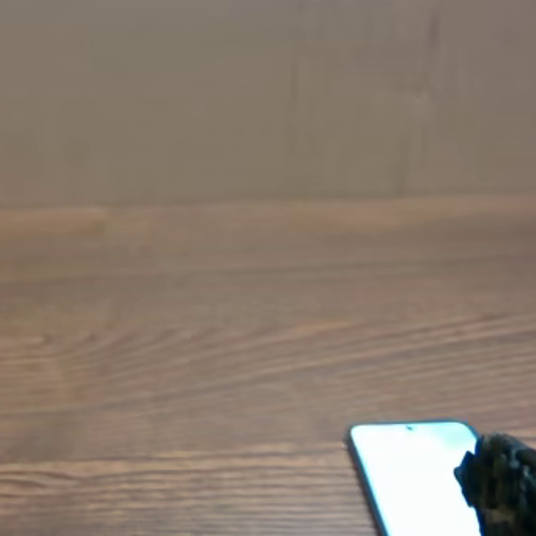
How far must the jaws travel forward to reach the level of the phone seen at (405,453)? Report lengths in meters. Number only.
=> 0.151
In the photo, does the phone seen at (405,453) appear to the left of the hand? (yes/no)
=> no
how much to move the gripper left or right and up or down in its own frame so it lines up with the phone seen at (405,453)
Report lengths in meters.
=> 0.124 right; 0.147 down
